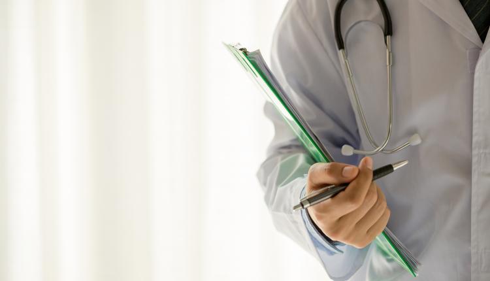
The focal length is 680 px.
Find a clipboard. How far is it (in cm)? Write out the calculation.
Position in the image: (311, 143)
Endpoints: (223, 43), (415, 274)
Size in pixels = √((415 − 223)² + (274 − 43)²) = 300 px
Real size ≈ 32.3 cm
Distance = focal length × real size ÷ size in pixels = 680 × 32.3 ÷ 300 = 73.2 cm
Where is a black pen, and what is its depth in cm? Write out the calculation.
Position in the image: (338, 189)
Endpoints: (293, 207), (408, 161)
Size in pixels = √((408 − 293)² + (207 − 161)²) = 124 px
Real size ≈ 12.7 cm
Distance = focal length × real size ÷ size in pixels = 680 × 12.7 ÷ 124 = 69.6 cm
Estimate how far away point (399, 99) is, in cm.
87.5
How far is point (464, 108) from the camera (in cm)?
82.5
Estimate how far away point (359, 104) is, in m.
0.873
